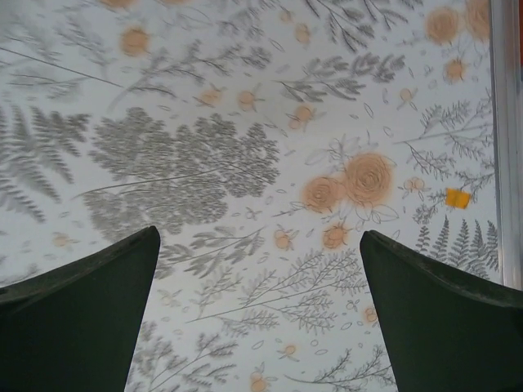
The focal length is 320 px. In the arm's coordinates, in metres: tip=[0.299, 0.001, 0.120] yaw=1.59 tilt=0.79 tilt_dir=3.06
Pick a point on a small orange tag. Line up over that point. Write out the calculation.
Small orange tag: pixel (458, 198)
Spot straight below the gripper: (246, 206)
Gap right in the image: about 0.189 m
Gap up in the image: about 0.005 m
Image right, in the arm's axes = (cos(yaw), sin(yaw)) = (cos(1.59), sin(1.59)) = (-0.019, 1.000)
Image up, in the arm's axes = (-sin(yaw), cos(yaw)) = (-1.000, -0.019)
Move = gap right * image right + gap up * image up = 0.189 * (-0.019, 1.000) + 0.005 * (-1.000, -0.019) = (-0.009, 0.189) m
Target = tip + move = (0.299, 0.001) + (-0.009, 0.189) = (0.290, 0.190) m
Length of the move = sqrt((-0.009)^2 + 0.189^2) = 0.189 m
Lined up to begin with (within 0.02 m)? 0.189 >= 0.02, so no
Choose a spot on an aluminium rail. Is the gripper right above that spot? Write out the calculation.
Aluminium rail: pixel (507, 139)
Spot straight below the gripper: (246, 206)
Gap right in the image: about 0.239 m
Gap up in the image: about 0.059 m
Image right, in the arm's axes = (cos(yaw), sin(yaw)) = (cos(1.59), sin(1.59)) = (-0.019, 1.000)
Image up, in the arm's axes = (-sin(yaw), cos(yaw)) = (-1.000, -0.019)
Move = gap right * image right + gap up * image up = 0.239 * (-0.019, 1.000) + 0.059 * (-1.000, -0.019) = (-0.064, 0.238) m
Target = tip + move = (0.299, 0.001) + (-0.064, 0.238) = (0.235, 0.239) m
Length of the move = sqrt((-0.064)^2 + 0.238^2) = 0.246 m
Lined up (within 0.02 m)? 0.246 >= 0.02, so no
